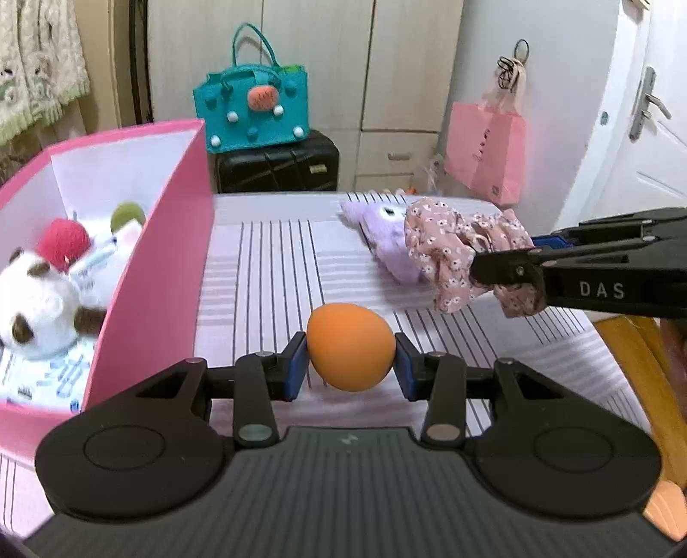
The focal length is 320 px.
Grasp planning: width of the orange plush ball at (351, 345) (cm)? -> 3.9 centimetres
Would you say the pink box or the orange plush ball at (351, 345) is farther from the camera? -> the pink box
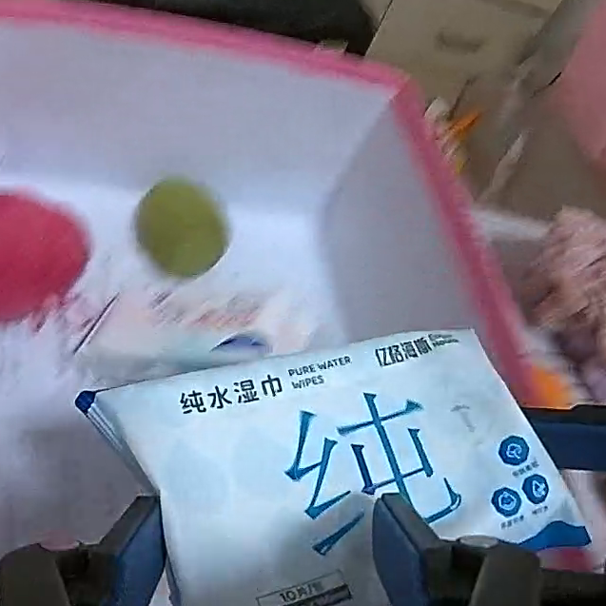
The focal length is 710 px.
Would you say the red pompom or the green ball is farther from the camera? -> the green ball
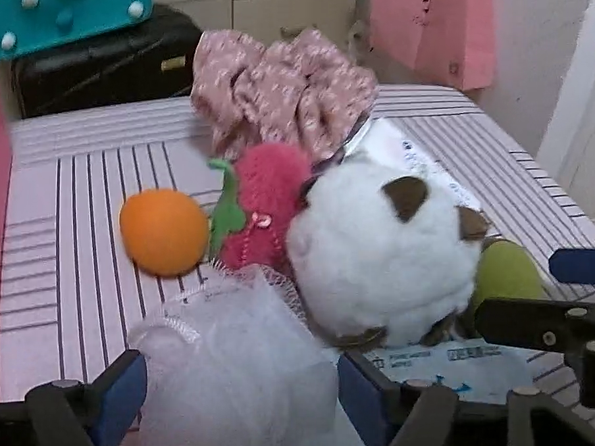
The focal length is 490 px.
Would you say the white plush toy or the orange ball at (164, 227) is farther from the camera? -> the orange ball
